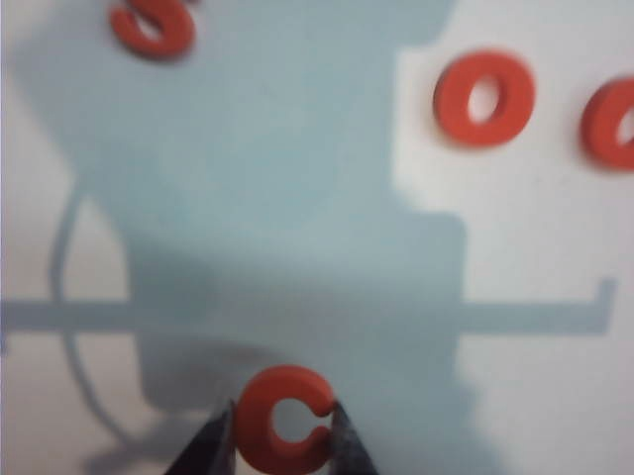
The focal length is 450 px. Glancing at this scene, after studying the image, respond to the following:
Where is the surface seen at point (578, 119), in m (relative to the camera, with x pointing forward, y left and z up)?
(0.119, -0.067, 0.031)

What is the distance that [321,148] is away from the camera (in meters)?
0.120

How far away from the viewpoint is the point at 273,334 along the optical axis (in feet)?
0.442

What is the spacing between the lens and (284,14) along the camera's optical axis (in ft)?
0.367

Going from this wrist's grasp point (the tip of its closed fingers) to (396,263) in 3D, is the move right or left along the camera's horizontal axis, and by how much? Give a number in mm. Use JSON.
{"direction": "right", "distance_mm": 30}

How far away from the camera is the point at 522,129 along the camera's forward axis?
0.116 m

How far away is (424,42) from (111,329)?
0.388ft

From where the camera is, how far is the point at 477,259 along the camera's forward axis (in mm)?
129

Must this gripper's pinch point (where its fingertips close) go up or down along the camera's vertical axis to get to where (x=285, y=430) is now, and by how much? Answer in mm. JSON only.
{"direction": "down", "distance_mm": 24}

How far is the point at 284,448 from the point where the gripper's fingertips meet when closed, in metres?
0.011

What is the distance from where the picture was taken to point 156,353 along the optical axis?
13.6 cm

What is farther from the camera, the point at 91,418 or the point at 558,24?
the point at 91,418

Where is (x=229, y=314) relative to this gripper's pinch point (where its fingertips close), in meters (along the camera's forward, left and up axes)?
(0.037, 0.019, 0.014)

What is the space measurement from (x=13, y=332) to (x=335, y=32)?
4.94 inches

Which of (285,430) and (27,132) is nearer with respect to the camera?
(27,132)

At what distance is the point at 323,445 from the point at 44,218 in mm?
96

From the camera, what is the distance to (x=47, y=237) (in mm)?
126

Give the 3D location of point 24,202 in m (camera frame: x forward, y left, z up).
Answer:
(0.124, 0.081, 0.009)

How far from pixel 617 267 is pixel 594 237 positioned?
1.2 cm

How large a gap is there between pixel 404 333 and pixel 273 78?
0.081m

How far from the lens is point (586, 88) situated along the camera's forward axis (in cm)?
11.7

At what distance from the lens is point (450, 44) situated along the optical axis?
0.114 meters

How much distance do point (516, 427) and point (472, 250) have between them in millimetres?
62

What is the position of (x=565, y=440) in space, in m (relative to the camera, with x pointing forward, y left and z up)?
(0.146, -0.078, -0.066)
